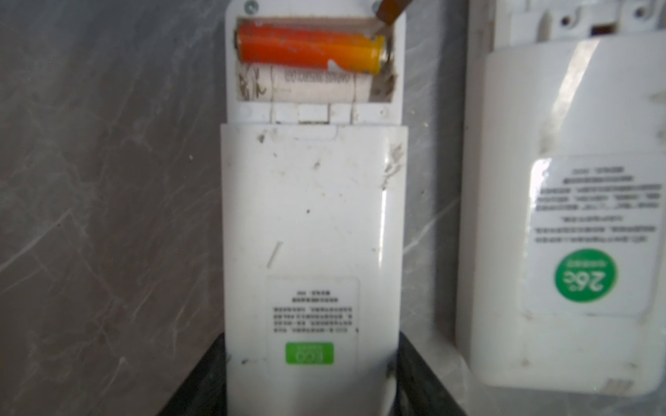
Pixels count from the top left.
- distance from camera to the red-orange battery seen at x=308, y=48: 3 inches
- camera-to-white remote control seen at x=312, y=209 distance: 3 inches
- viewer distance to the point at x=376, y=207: 3 inches
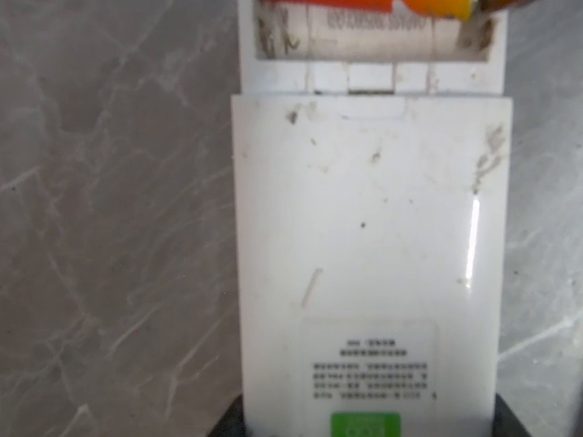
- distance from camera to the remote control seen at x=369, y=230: 3 inches
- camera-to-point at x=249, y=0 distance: 3 inches
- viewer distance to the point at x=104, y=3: 4 inches
